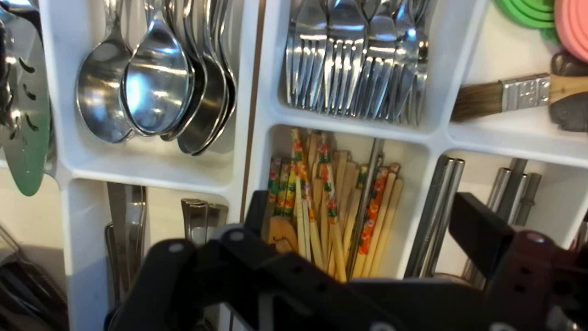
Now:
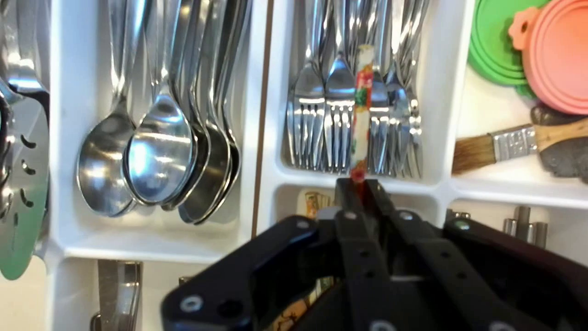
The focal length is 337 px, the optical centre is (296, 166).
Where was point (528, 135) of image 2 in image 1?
[542, 86]
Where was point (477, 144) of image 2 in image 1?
[485, 91]
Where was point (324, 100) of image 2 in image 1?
[326, 37]
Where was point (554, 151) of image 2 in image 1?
[566, 104]
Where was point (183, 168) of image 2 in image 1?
[179, 101]
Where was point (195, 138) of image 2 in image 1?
[192, 68]
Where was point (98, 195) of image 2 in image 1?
[98, 122]
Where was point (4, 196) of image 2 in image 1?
[12, 118]
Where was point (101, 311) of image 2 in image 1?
[113, 222]
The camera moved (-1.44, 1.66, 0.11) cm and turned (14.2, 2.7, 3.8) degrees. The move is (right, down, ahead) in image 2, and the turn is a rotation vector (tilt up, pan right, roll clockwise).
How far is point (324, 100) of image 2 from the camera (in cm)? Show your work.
Same point in image 1: (326, 37)
Lens distortion: small
With the camera's turn undone = (326, 37) rotated by (-14.2, -2.7, -3.8) degrees = (303, 125)
Parallax in y = 125 - 100 = 25 px
Pixels from centre = 125 - 166 = -41 px
Depth = (focal length * move down - pixels from centre * move ahead) / parallax = (337 * 1.66 - (-41) * 0.11) / 25 = (559.42 - (-4.51)) / 25 = 563.93 / 25 = 22.6 cm
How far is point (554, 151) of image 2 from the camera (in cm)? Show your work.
Same point in image 1: (566, 104)
Lens distortion: small
With the camera's turn undone = (566, 104) rotated by (-14.2, -2.7, -3.8) degrees = (534, 173)
Parallax in y = 173 - 151 = 22 px
Pixels from centre = 173 - 166 = 7 px
Depth = (focal length * move down - pixels from centre * move ahead) / parallax = (337 * 1.66 - 7 * 0.11) / 22 = (559.42 - 0.77) / 22 = 558.65 / 22 = 25.4 cm
